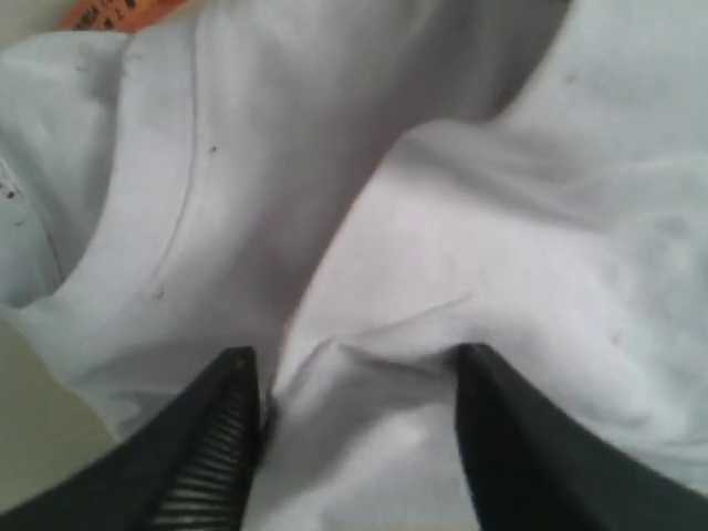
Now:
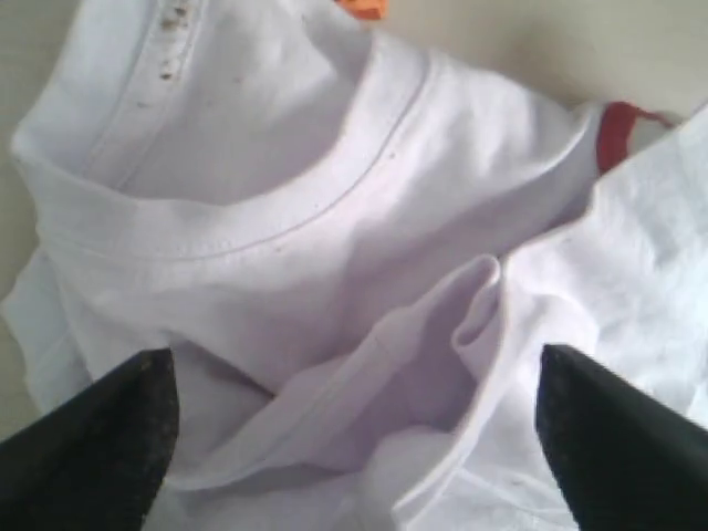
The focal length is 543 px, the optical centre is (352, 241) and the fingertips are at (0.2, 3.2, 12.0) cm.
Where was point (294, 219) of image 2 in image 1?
[148, 266]
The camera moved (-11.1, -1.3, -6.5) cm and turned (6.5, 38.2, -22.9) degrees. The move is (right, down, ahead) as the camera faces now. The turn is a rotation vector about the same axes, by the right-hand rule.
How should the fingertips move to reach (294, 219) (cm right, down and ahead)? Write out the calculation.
Same point in image 1: (148, 266)
Lens distortion: small
With the camera's turn undone = (148, 266) rotated by (-6.5, -38.2, 22.9) degrees = (-533, 113)
Parallax in x = -533 − 294 = -827 px
Pixels from centre = -533 − 352 = -885 px
Depth = (focal length × move right − pixels from centre × move ahead) / parallax = (543 × (-11.1) − (-885) × (-6.5)) / (-827) = (-6027.3 − 5752.5) / (-827) = -11779.8 / (-827) = 14.2 cm
Right of the camera = (x − centre x) × depth / focal length = (294 − 352) × 14.2 / 543 = -1.5 cm
Down from the camera = (y − centre y) × depth / focal length = (219 − 241) × 14.2 / 543 = -0.6 cm
Offset = (right, down, depth) − fingertips = (-1.5, -0.6, 14.2) − (0.2, 3.2, 12.0) = (-1.7, -3.8, 2.2) cm
Between the fingers? no
